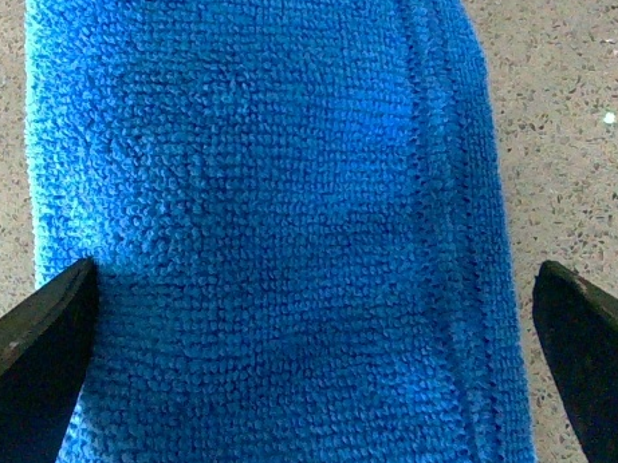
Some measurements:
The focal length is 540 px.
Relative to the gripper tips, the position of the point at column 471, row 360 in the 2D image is lower.
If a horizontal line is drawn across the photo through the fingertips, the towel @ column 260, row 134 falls above it.
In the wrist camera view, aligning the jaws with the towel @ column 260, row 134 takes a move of 0.010 m left and 0.025 m up.
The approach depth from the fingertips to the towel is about 0.013 m.
